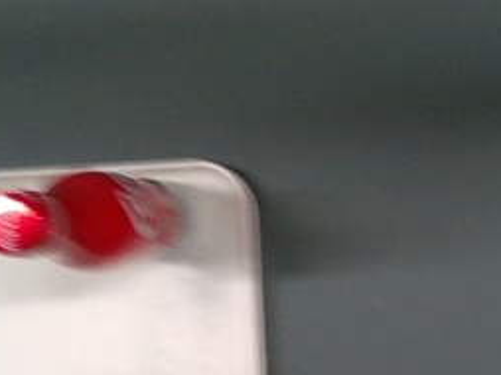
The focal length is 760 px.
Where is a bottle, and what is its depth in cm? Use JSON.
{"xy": [99, 216], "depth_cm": 38.4}
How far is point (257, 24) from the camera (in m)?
0.473
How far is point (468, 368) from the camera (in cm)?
48.0
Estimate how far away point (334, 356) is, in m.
0.482
